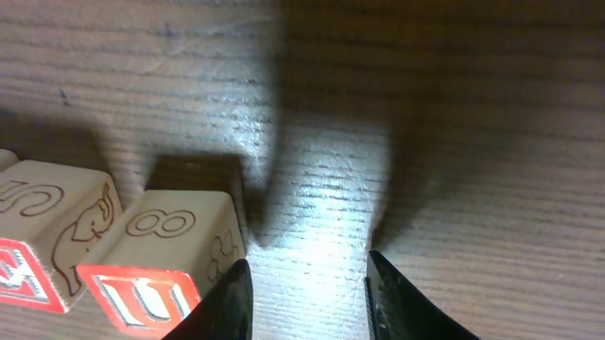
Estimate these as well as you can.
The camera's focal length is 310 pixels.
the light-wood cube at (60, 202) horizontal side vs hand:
left
